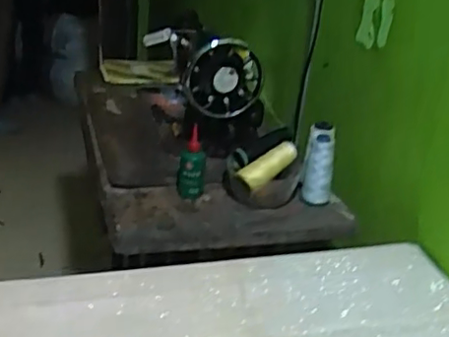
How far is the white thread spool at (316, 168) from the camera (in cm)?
100.3
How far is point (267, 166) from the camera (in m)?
0.98
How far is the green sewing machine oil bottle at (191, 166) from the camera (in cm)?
100.1
